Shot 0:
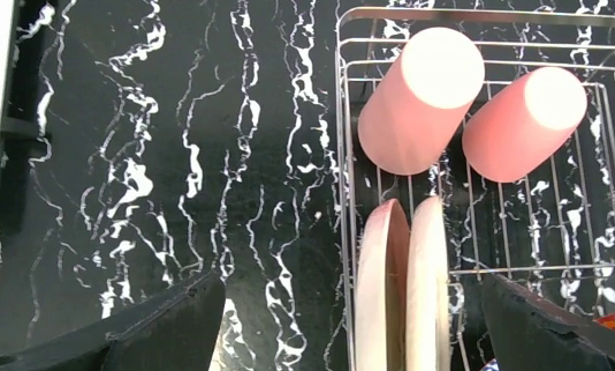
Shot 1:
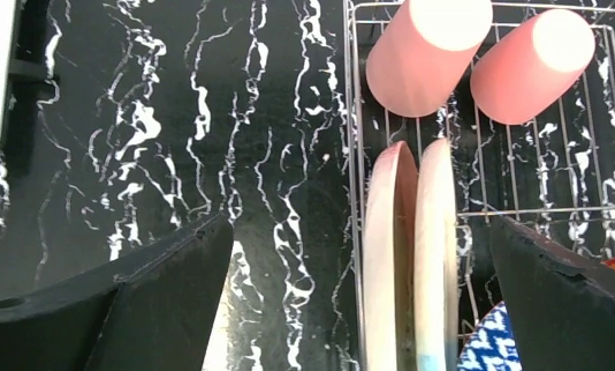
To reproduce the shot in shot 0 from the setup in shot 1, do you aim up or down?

up

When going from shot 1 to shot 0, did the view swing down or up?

up

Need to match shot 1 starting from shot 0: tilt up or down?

down

